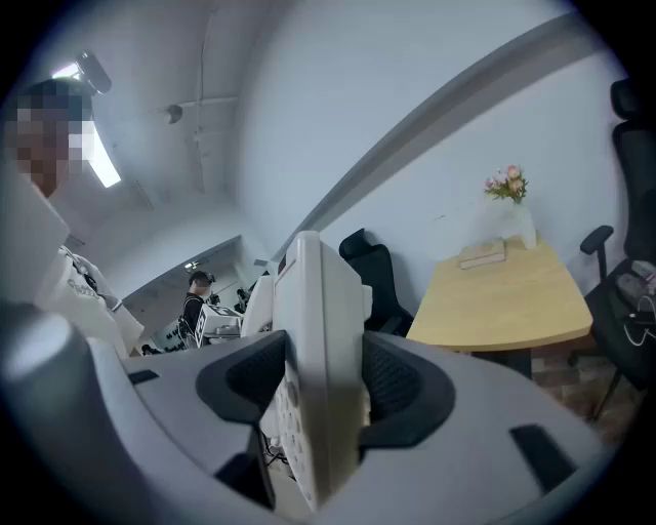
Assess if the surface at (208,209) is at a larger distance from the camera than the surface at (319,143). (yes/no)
yes
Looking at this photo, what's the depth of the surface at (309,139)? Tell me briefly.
I'd estimate 0.905 meters.
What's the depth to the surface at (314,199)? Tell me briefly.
1.166 meters from the camera.
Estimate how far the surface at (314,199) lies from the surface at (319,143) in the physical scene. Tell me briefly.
0.416 meters or so.
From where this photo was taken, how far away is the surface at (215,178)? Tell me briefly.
Depth: 2.165 meters.
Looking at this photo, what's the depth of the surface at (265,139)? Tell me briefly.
About 1.196 meters from the camera.
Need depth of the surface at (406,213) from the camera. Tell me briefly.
It's 0.900 meters away.
